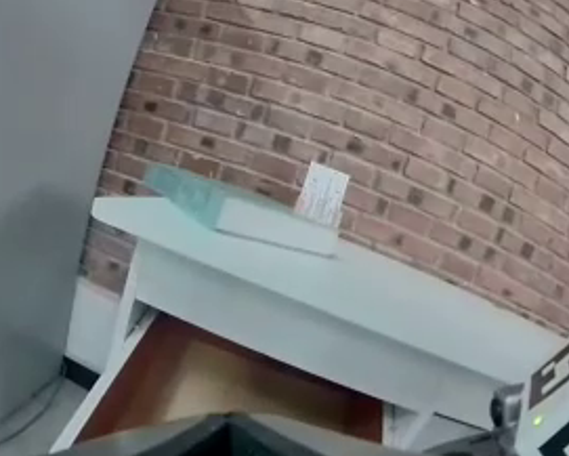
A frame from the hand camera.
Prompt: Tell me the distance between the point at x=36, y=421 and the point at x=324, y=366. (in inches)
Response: approx 35.2 inches

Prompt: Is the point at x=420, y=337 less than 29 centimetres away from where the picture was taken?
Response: Yes.

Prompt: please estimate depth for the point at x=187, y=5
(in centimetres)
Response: The point at x=187, y=5 sits about 74.9 centimetres away.

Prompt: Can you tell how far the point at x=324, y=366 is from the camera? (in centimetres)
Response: Its depth is about 27.1 centimetres.

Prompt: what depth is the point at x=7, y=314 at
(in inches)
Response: It's about 19.6 inches away.

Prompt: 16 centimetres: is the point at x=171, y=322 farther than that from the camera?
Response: Yes.

